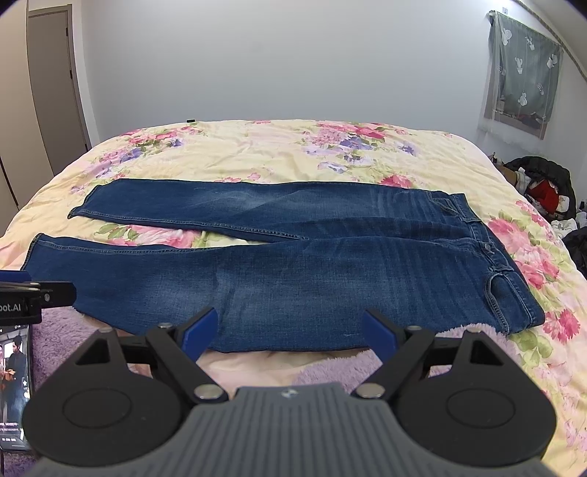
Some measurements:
**Question:** For this image, determine the depth of the spot at pixel 69,232. (in metres)
**Answer:** 0.50 meters

**Question:** Does the gap between the lens and the spot at pixel 349,257 exceed 0.2 meters? Return a boolean.
**Answer:** True

**Question:** which is nearer, the spot at pixel 84,93 or the spot at pixel 421,42
**Answer:** The spot at pixel 421,42

